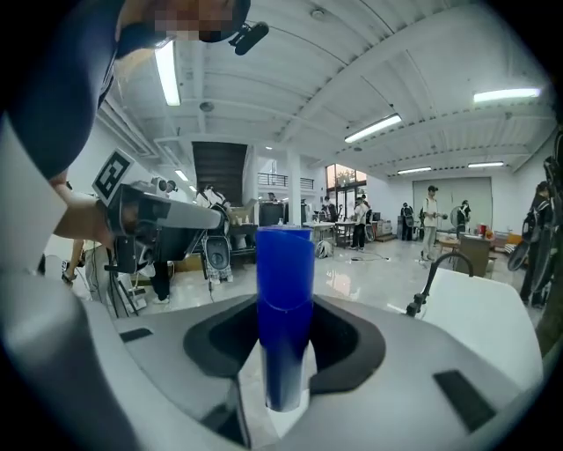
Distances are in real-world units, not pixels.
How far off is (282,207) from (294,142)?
5.592 ft

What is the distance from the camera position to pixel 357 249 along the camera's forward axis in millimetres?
3627

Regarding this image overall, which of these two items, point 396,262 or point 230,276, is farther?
point 396,262

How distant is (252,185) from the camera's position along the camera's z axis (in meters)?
3.097

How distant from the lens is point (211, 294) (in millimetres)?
1583

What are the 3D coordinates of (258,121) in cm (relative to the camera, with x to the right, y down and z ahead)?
(-50.0, -214.3, 224.9)

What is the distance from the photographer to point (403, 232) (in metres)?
4.464

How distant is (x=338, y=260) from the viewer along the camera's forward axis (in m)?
2.864

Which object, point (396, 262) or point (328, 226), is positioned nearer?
point (396, 262)

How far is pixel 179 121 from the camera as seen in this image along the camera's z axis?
5.692 ft

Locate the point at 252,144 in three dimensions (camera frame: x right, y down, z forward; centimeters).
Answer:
(-72.9, -196.3, 280.1)

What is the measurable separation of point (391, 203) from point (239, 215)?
251.98 inches

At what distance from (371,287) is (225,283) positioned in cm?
221.5

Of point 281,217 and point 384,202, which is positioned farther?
point 384,202

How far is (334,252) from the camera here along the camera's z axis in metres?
3.480

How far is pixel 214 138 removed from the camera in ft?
7.552

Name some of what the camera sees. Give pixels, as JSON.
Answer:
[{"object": "blue bottle", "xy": [283, 317]}]

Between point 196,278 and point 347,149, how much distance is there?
4.847 meters
